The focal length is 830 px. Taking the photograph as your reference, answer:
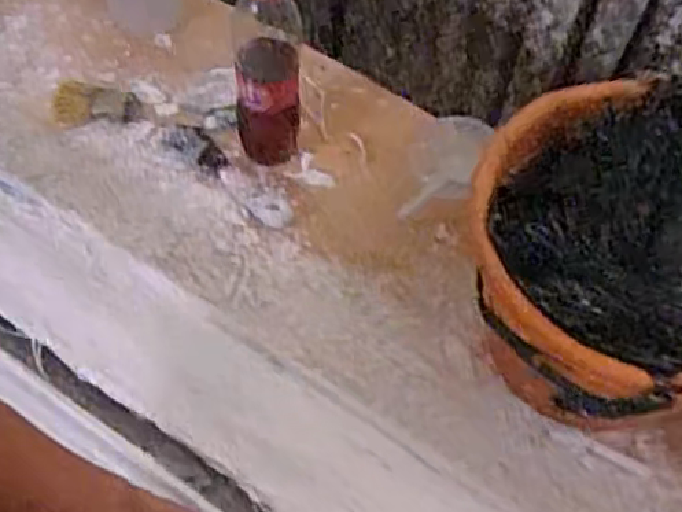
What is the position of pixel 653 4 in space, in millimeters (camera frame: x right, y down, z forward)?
(444, -356, 1213)

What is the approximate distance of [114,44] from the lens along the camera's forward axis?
36.62 inches

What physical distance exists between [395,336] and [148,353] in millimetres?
223

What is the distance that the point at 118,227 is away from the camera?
0.803 m

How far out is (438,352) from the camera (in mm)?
752

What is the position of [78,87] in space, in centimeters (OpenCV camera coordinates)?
(-29.0, -18.4, 90.7)

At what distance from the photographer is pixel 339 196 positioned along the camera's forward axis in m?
0.857

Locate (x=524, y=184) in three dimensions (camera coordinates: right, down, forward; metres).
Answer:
(0.142, -0.054, 0.652)

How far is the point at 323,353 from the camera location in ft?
2.432

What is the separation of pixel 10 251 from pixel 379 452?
0.373 m

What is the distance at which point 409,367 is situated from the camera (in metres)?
0.736

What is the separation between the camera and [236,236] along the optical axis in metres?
0.822

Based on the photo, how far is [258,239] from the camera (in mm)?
824

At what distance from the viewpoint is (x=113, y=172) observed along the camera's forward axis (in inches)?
33.24

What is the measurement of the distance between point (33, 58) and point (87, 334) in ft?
1.257
